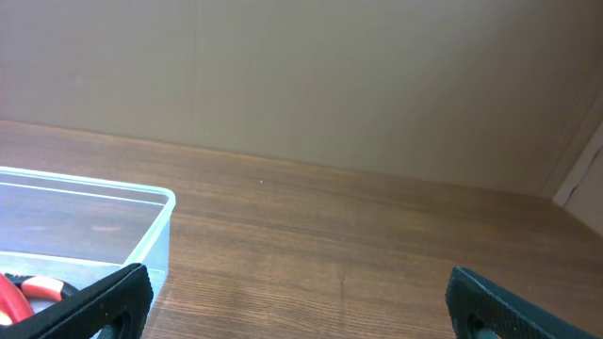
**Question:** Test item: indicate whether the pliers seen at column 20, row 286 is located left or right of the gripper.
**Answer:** Left.

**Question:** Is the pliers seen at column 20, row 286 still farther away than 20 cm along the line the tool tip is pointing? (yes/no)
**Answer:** No.

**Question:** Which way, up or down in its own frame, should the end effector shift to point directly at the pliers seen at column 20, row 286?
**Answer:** Down.

